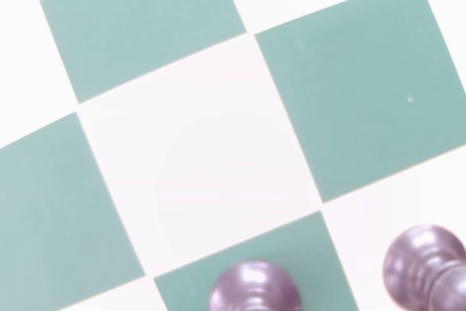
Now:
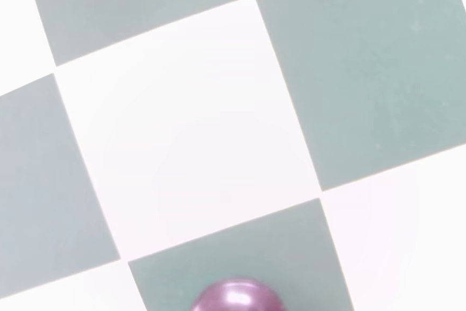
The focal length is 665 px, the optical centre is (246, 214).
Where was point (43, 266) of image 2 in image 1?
out of view
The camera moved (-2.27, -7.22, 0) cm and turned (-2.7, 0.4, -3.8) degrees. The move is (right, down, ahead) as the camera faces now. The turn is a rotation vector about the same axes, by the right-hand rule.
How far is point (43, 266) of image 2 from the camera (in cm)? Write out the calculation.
Match in image 1: out of view, so can't triangulate
Estimated depth ≈ 11.8 cm
